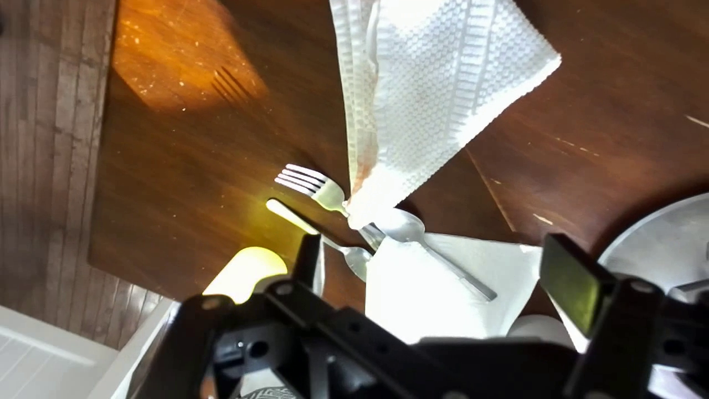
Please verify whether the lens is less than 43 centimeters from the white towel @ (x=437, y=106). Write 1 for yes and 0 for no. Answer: 1
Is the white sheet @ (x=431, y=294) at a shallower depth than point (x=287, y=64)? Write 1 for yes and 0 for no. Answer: 0
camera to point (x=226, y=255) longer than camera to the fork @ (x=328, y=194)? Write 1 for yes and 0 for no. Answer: 1
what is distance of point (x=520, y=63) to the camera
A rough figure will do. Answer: It's about 27 centimeters away.
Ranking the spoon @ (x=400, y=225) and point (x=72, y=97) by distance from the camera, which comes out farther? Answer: Point (x=72, y=97) is more distant.
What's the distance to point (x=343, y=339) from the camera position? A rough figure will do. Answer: Estimated at 9 centimeters.
